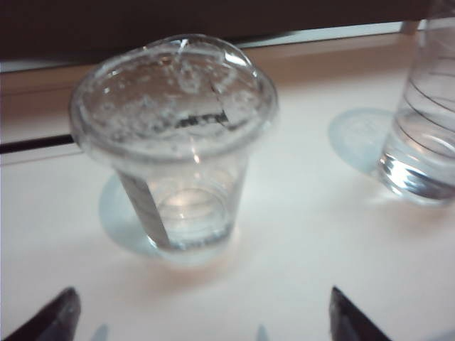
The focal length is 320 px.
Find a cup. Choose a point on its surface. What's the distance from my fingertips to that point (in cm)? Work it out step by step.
Where the fingertips would meet: at (201, 300), depth ≈ 9.5 cm
Cup: at (174, 142), depth ≈ 13.9 cm
Ahead = object depth - fingertip depth = 13.9 - 9.5 = 4.4 cm
Right of the fingertips ≈ -1.6 cm
Down from the fingertips ≈ -5.0 cm
Straight-line distance = √(ahead² + right² + down²) = √(4.4² + (-1.6)² + (-5.0)²) = 6.8 cm
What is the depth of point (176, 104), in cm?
15.9
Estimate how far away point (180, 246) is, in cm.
20.7
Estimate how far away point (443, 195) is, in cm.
24.5
